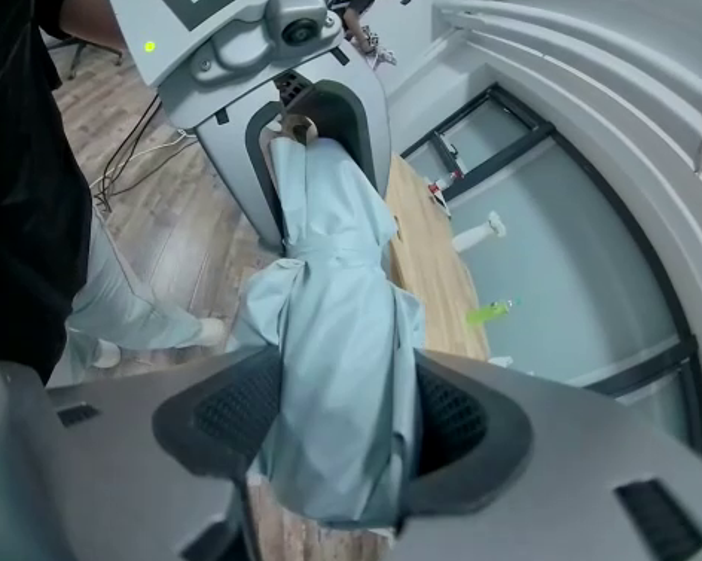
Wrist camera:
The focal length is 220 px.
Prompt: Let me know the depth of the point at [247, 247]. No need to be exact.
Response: 111 cm

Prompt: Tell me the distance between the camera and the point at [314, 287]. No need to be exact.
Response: 12 cm

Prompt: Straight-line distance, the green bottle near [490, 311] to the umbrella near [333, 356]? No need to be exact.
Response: 96 cm

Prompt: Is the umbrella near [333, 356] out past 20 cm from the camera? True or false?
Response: false

